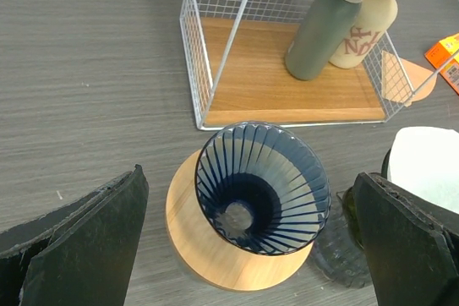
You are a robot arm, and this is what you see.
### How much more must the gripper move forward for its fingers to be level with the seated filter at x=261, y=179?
3.1 inches.

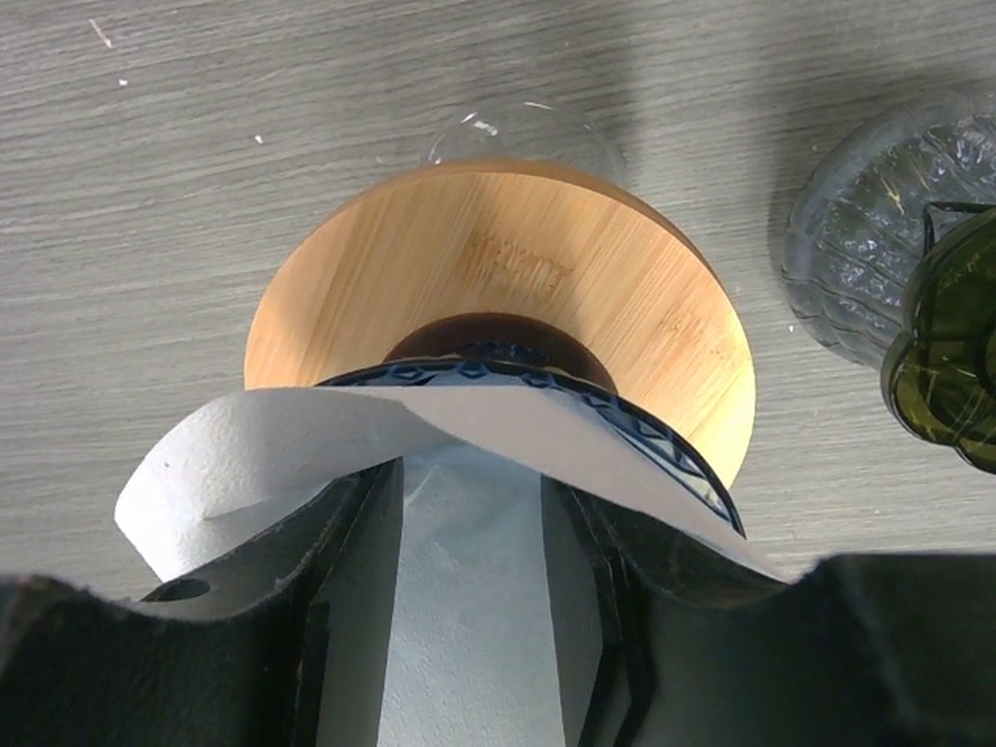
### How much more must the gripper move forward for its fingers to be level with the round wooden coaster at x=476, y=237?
1.0 inches.

